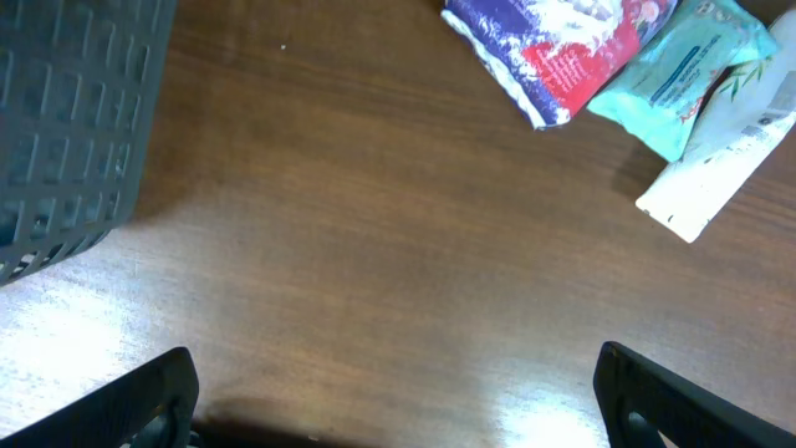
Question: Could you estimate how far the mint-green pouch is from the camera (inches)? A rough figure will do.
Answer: about 12 in

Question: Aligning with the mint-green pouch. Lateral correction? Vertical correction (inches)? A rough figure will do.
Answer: right by 9 in, then up by 3 in

